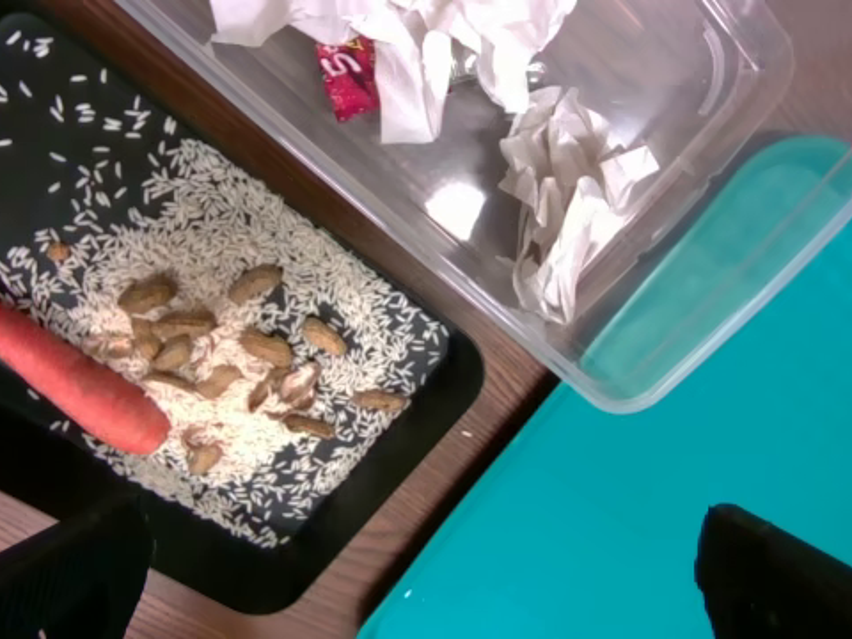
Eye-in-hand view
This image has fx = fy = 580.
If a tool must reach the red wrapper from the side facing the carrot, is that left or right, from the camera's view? left
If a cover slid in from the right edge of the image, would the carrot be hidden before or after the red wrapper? after
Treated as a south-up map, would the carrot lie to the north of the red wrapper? yes
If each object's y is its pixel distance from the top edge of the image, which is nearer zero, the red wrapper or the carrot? the red wrapper
